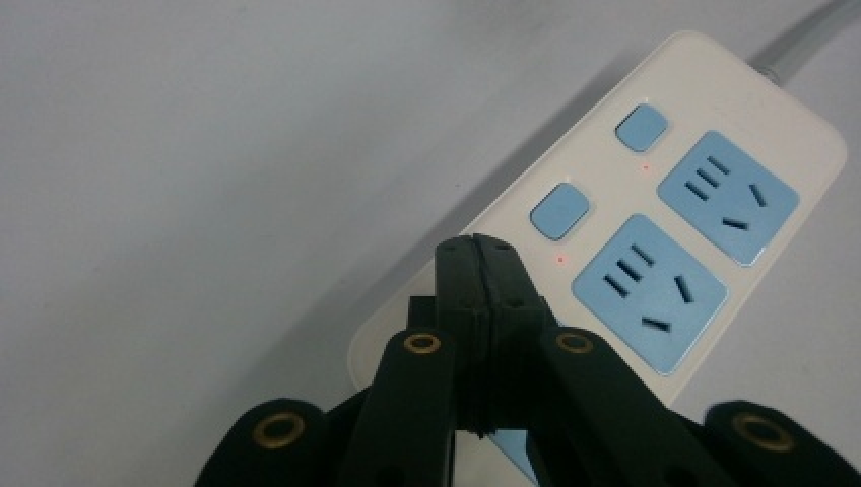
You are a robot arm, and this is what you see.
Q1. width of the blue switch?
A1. about 1.2 cm

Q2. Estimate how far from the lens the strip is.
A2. about 13.2 cm

